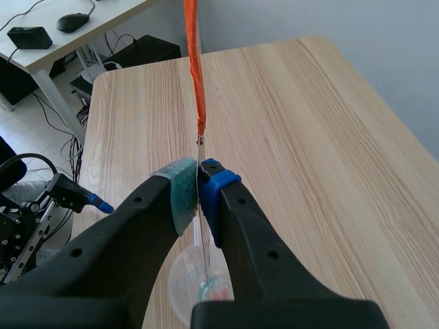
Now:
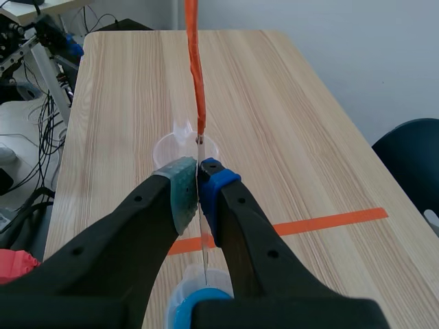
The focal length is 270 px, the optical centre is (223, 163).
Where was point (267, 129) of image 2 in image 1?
[320, 190]
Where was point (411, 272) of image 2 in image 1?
out of view
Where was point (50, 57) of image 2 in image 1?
[70, 94]
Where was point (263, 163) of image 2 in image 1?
[319, 248]
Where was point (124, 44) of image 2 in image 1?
[136, 83]
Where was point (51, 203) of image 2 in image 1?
hidden
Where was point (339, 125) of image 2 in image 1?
[421, 171]
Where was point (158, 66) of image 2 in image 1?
[175, 109]
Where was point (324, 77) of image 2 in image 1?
[379, 79]
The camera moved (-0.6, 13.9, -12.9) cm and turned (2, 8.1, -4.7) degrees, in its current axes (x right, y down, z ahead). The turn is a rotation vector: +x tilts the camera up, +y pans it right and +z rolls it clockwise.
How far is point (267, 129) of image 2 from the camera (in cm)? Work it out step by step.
Match in image 1: (320, 190)
Lens distortion: small
Without the rotation = (320, 190) rotated by (-2, -8.1, 4.7) degrees = (276, 204)
Disparity in y = 204 - 129 = 75 px
Pixels from centre = 204 - 163 = 41 px
Depth = (focal length · move down - pixels from centre · move ahead) / disparity = (270 · 13.9 - 41 · (-12.9)) / 75 = (3753 - (-528.9)) / 75 = 4281.9 / 75 = 57.1 cm
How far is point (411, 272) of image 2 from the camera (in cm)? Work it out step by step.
Match in image 1: out of view, so can't triangulate
Depth ≈ 39.5 cm
